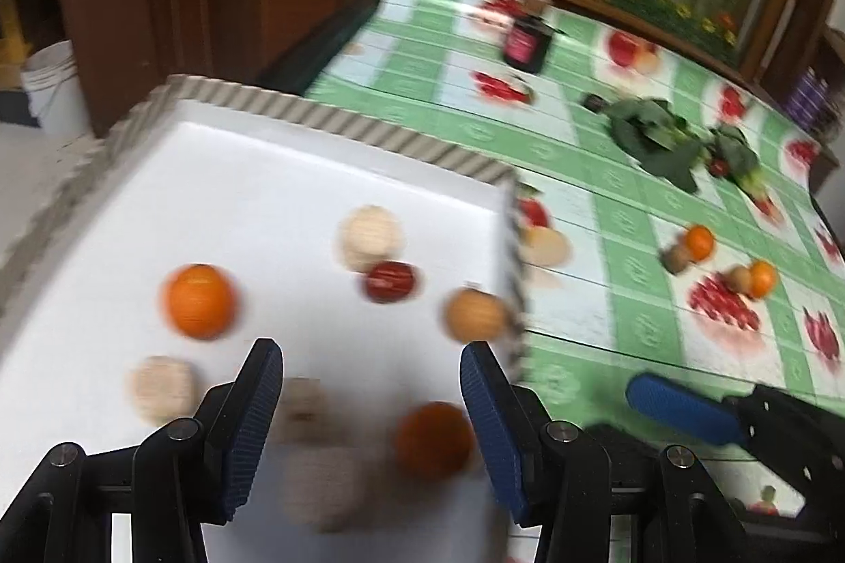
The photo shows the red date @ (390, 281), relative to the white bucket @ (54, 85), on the right.
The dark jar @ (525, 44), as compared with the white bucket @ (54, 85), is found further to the right in the image.
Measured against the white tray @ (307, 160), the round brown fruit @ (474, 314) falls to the right in the image.
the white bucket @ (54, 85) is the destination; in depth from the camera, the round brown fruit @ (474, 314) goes farther
